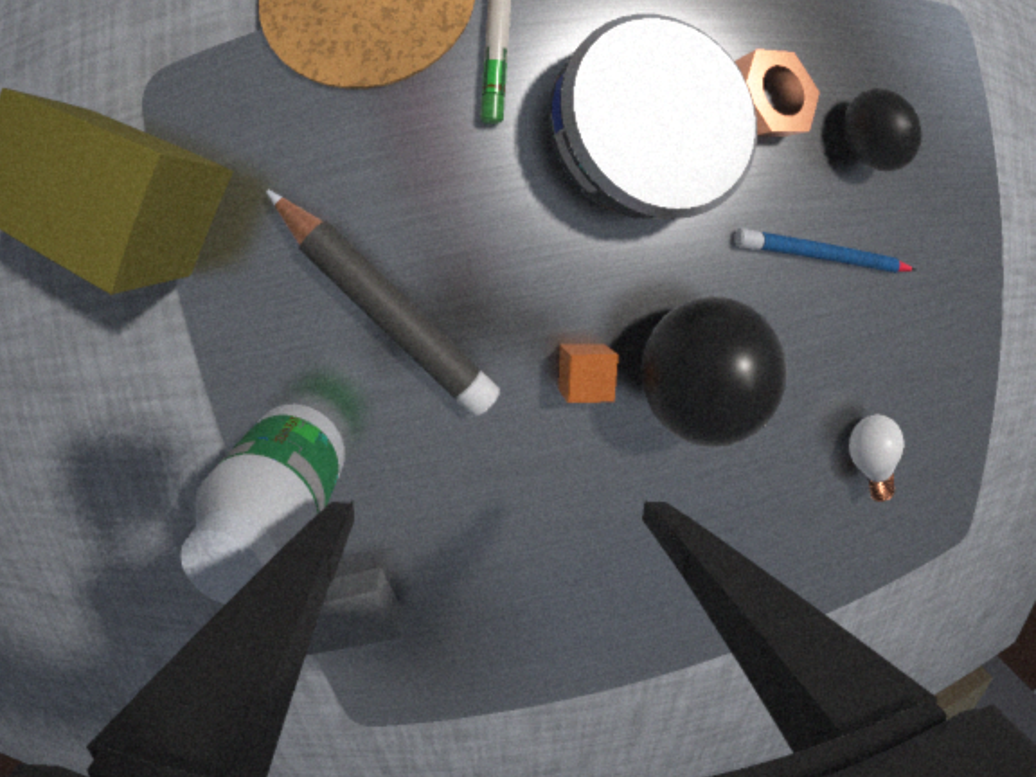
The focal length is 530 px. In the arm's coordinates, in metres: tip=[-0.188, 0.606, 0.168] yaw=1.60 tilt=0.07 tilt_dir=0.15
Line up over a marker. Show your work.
Marker: at (389, 308)
Going straight down, the gripper lands at: (484, 416)
Gap right in the image ≈ -0.041 m
Gap up in the image ≈ 0.050 m
Image right, in the arm's axes = (cos(yaw), sin(yaw)) = (cos(1.60), sin(1.60)) = (-0.029, 1.000)
Image up, in the arm's axes = (-sin(yaw), cos(yaw)) = (-1.000, -0.029)
Move = gap right × image right + gap up × image up = -0.041 × (-0.029, 1.000) + 0.050 × (-1.000, -0.029) = (-0.049, -0.042) m
New position = tip + move = (-0.188, 0.606) + (-0.049, -0.042) = (-0.237, 0.564) m
Length of the move = √((-0.049)² + (-0.042)²) = 0.065 m
Already lined up (within 0.02 m)? 0.065 ≥ 0.02, so no
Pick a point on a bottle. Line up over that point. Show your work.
Bottle: at (261, 497)
Going straight down, the gripper lands at: (484, 416)
Gap right in the image ≈ -0.078 m
Gap up in the image ≈ -0.004 m
Image right, in the arm's axes = (cos(yaw), sin(yaw)) = (cos(1.60), sin(1.60)) = (-0.029, 1.000)
Image up, in the arm's axes = (-sin(yaw), cos(yaw)) = (-1.000, -0.029)
Move = gap right × image right + gap up × image up = -0.078 × (-0.029, 1.000) + (-0.004) × (-1.000, -0.029) = (0.006, -0.078) m
New position = tip + move = (-0.188, 0.606) + (0.006, -0.078) = (-0.182, 0.528) m
Length of the move = √(0.006² + (-0.078)²) = 0.078 m
Already lined up (within 0.02 m)? 0.078 ≥ 0.02, so no
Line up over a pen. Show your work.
Pen: at (497, 31)
Going straight down, the gripper lands at: (484, 416)
Gap right in the image ≈ 0.000 m
Gap up in the image ≈ 0.168 m
Image right, in the arm's axes = (cos(yaw), sin(yaw)) = (cos(1.60), sin(1.60)) = (-0.029, 1.000)
Image up, in the arm's axes = (-sin(yaw), cos(yaw)) = (-1.000, -0.029)
Move = gap right × image right + gap up × image up = 0.000 × (-0.029, 1.000) + 0.168 × (-1.000, -0.029) = (-0.168, -0.005) m
New position = tip + move = (-0.188, 0.606) + (-0.168, -0.005) = (-0.356, 0.601) m
Length of the move = √((-0.168)² + (-0.005)²) = 0.168 m
Already lined up (within 0.02 m)? 0.168 ≥ 0.02, so no
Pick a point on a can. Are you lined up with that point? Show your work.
Can: at (653, 119)
Going straight down, the gripper lands at: (484, 416)
Gap right in the image ≈ 0.058 m
Gap up in the image ≈ 0.129 m
Image right, in the arm's axes = (cos(yaw), sin(yaw)) = (cos(1.60), sin(1.60)) = (-0.029, 1.000)
Image up, in the arm's axes = (-sin(yaw), cos(yaw)) = (-1.000, -0.029)
Move = gap right × image right + gap up × image up = 0.058 × (-0.029, 1.000) + 0.129 × (-1.000, -0.029) = (-0.131, 0.054) m
New position = tip + move = (-0.188, 0.606) + (-0.131, 0.054) = (-0.319, 0.660) m
Length of the move = √((-0.131)² + 0.054²) = 0.142 m
Lined up (within 0.02 m)? 0.142 ≥ 0.02, so no
